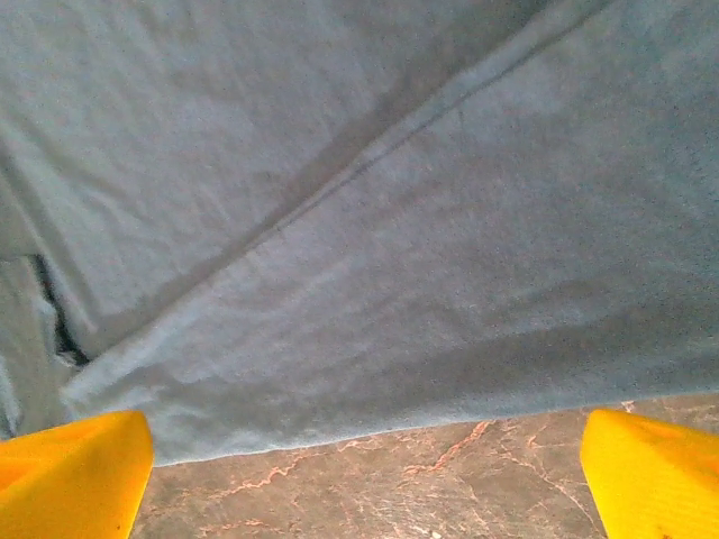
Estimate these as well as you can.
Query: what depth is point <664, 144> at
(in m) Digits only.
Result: 0.120
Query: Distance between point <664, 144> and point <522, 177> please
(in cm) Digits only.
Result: 3.8
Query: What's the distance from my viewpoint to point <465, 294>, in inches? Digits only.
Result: 6.4
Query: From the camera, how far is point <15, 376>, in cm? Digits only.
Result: 42.7
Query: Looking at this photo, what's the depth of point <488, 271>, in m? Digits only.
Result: 0.155
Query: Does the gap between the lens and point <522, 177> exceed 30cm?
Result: Nope
